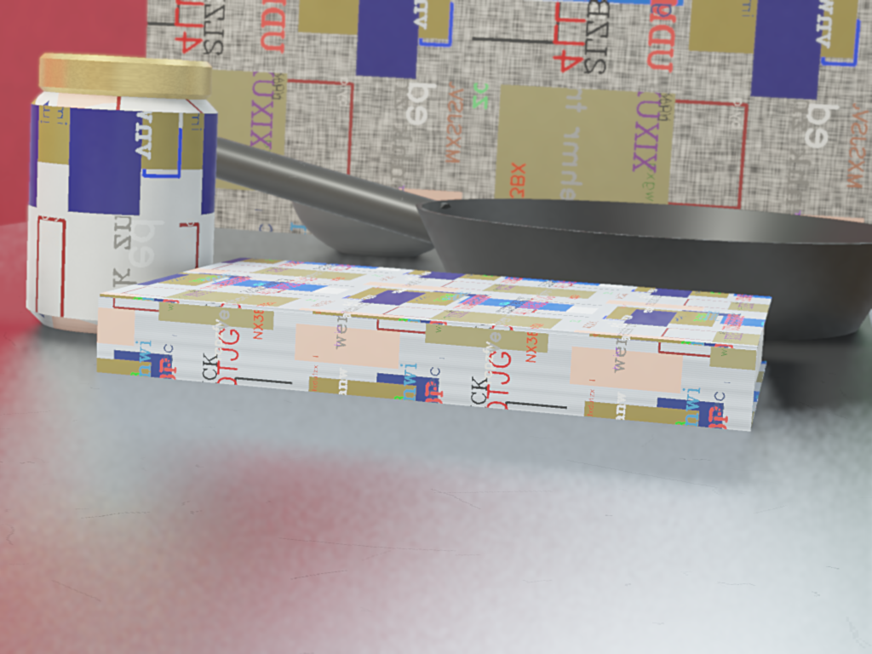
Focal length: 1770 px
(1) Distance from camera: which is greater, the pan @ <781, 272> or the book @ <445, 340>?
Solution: the pan
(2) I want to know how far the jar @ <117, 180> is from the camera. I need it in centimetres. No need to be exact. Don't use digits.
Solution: sixty-eight centimetres
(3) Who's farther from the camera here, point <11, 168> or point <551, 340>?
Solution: point <11, 168>
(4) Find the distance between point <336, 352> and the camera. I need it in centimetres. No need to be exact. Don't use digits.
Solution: fifty-eight centimetres
